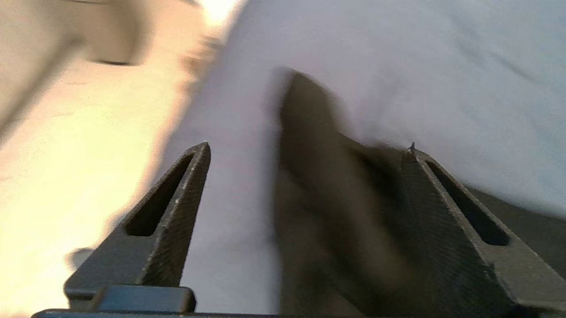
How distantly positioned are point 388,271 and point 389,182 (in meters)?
0.114

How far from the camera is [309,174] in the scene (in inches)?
14.44

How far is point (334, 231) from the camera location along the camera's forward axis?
1.159 ft

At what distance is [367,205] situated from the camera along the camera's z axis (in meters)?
0.367

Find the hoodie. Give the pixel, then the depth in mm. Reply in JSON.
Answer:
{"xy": [318, 185], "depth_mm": 363}

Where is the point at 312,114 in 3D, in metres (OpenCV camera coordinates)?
(0.039, -0.066, 0.391)

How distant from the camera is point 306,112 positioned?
1.284 ft

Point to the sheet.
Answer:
(442, 66)

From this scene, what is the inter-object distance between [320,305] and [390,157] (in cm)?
21.2

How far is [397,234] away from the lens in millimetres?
371

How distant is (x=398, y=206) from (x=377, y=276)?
0.325ft

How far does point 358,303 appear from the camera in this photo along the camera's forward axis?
343mm

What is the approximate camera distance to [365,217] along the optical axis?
1.175 feet

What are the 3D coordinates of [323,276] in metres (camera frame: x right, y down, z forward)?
(0.048, 0.137, 0.344)

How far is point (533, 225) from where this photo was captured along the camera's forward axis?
40.6 cm

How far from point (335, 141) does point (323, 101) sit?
0.202 feet
